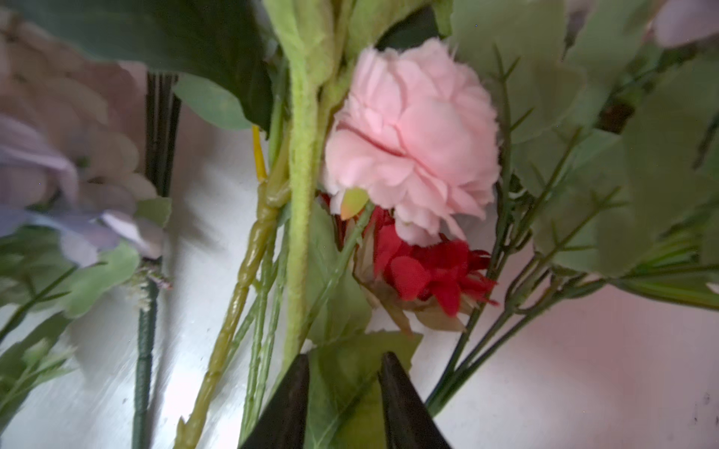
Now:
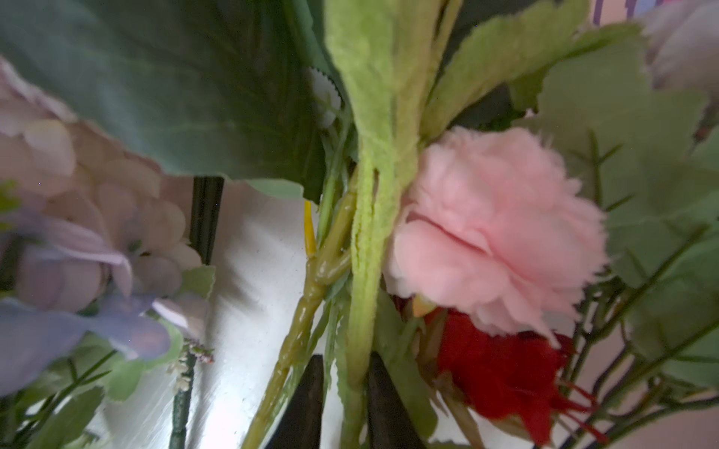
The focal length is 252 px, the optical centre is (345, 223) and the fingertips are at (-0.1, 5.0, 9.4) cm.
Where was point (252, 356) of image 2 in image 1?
[215, 291]
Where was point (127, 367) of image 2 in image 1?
[86, 288]
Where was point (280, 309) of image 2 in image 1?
[240, 246]
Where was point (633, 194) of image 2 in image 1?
[532, 107]
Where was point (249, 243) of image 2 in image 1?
[209, 187]
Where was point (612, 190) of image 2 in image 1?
[517, 106]
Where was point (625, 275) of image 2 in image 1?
[530, 187]
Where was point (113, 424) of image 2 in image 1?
[82, 353]
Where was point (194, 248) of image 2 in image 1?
[149, 180]
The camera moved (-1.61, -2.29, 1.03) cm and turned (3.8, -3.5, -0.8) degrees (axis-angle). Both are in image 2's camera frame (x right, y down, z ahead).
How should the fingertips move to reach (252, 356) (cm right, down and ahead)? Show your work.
Same point in image 1: (215, 291)
Lens distortion: small
With the camera's turn undone = (215, 291) rotated by (-3.8, 3.5, 0.8) degrees = (231, 305)
Shift in y = 305 - 356 = -51 px
Pixels from centre = 305 - 223 = 82 px
Depth = (focal length * move down - pixels from centre * move ahead) / shift = (252 * (-2.29) - 82 * 1.03) / (-51) = (-577.08 - 84.46) / (-51) = -661.54 / (-51) = 13.0 cm
Right of the camera: about -4.8 cm
Down from the camera: about 6.4 cm
From the fingertips = (right, down, depth) - fingertips = (-4.8, 6.4, 13.0) - (-0.1, 5.0, 9.4) = (-4.7, 1.4, 3.6) cm
If I closed now, would that point be between the fingertips? no
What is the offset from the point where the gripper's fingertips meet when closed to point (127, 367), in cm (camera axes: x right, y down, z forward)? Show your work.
Same point in image 1: (86, 288)
Lens distortion: small
With the camera's turn undone = (86, 288) rotated by (-3.8, 3.5, 0.8) degrees = (111, 298)
Shift in y = 298 - 367 = -69 px
Pixels from centre = 298 - 223 = 75 px
Depth = (focal length * move down - pixels from centre * move ahead) / shift = (252 * (-2.29) - 75 * 1.03) / (-69) = (-577.08 - 77.25) / (-69) = -654.33 / (-69) = 9.5 cm
Right of the camera: about -8.2 cm
Down from the camera: about 5.1 cm
From the fingertips = (right, down, depth) - fingertips = (-8.2, 5.1, 9.5) - (-0.1, 5.0, 9.4) = (-8.1, 0.1, 0.1) cm
If I closed now, would that point be between the fingertips? no
